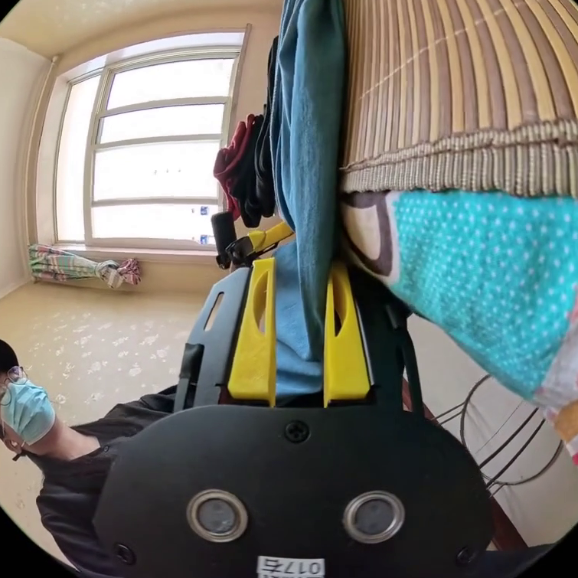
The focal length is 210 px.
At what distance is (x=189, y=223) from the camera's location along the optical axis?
63.05 inches

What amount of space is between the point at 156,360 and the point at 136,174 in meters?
1.565

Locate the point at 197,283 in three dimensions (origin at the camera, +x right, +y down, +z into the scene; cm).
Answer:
(-75.7, -3.6, 167.6)

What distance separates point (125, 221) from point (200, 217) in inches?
30.67

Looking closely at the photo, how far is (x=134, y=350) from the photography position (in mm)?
978

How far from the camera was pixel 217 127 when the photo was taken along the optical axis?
1338 millimetres

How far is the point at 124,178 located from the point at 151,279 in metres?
0.954

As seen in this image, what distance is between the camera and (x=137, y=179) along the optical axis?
142.7 cm

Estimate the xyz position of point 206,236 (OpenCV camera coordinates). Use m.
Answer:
(-0.671, -0.417, 1.607)

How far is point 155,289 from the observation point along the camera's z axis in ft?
5.298

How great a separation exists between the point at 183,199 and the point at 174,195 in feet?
0.326

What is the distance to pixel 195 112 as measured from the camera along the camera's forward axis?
4.143 feet

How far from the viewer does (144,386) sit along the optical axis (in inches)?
30.56

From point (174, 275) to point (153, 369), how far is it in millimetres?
929

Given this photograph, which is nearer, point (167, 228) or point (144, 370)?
point (144, 370)

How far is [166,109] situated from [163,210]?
899 mm

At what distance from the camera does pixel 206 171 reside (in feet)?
4.823

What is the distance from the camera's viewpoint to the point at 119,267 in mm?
1407

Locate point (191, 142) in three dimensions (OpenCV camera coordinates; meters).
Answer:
(-0.806, -1.162, 1.367)
